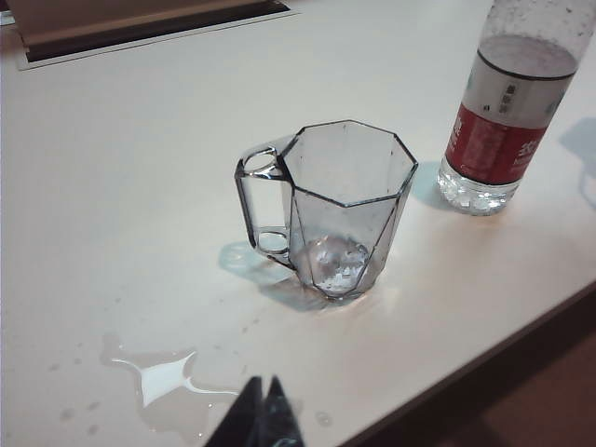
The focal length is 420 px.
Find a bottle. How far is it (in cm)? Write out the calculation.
Position in the image: (535, 41)
Edges: (469, 78), (552, 116)
Apparent size = sqrt((552 - 469)^2 + (116 - 78)^2) = 91 px
Physical size ≈ 6.3 cm
Depth = focal length * physical size / apparent size = 420 * 6.3 / 91 = 29.1 cm
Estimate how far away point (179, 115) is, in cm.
45.4
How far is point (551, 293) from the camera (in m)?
0.307
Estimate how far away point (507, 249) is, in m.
0.336
